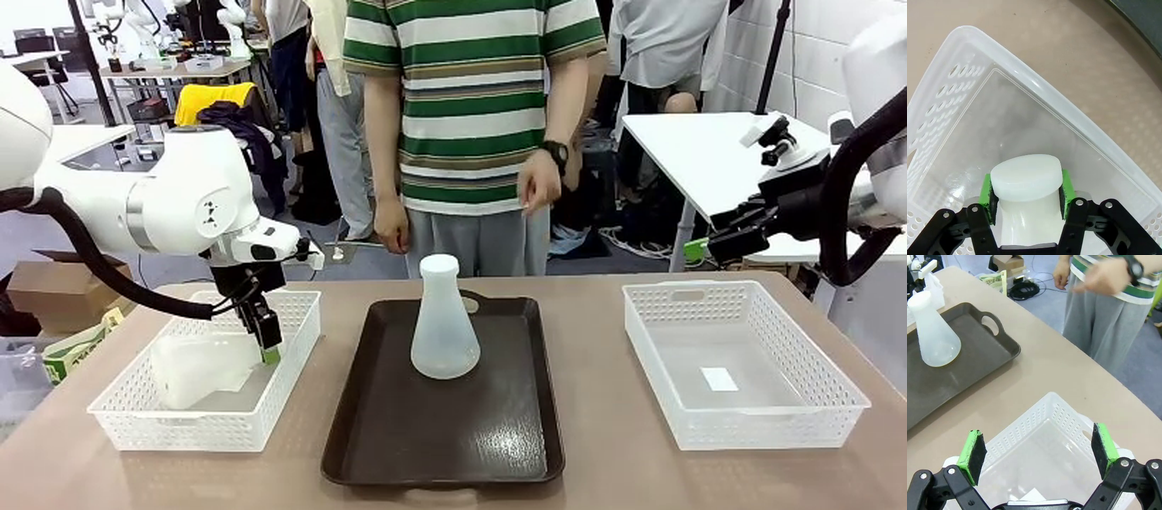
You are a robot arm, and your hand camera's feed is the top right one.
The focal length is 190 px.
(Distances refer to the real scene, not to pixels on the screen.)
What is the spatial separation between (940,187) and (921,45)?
0.139 metres

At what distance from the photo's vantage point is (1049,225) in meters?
0.127

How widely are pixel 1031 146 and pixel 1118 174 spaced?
0.096 meters

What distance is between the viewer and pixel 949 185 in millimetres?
174

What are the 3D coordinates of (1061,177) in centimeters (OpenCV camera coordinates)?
(2.0, 3.5, 13.2)

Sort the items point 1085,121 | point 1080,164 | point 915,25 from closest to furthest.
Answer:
point 1085,121
point 915,25
point 1080,164

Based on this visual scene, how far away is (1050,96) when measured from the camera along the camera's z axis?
77mm

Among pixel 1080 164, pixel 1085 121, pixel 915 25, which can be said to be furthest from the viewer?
pixel 1080 164

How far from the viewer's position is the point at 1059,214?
13.2 centimetres

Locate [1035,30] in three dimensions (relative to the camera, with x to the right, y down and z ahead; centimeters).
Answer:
(0.2, -7.4, 13.5)

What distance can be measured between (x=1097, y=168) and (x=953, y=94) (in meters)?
0.143

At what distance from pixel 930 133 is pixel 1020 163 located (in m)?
0.066

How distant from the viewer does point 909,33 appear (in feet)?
0.411

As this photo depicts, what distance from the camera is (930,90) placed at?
0.075 meters

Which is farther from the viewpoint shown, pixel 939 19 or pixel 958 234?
pixel 939 19

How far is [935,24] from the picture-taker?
0.126m

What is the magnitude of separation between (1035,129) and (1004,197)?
63 mm

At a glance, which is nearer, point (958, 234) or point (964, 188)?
point (958, 234)

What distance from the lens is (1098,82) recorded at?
151 mm

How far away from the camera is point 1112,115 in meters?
0.161

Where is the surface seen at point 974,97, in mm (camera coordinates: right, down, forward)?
(-47, -24, 147)

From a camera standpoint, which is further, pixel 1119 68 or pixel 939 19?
pixel 1119 68

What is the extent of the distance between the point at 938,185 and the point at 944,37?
0.467ft
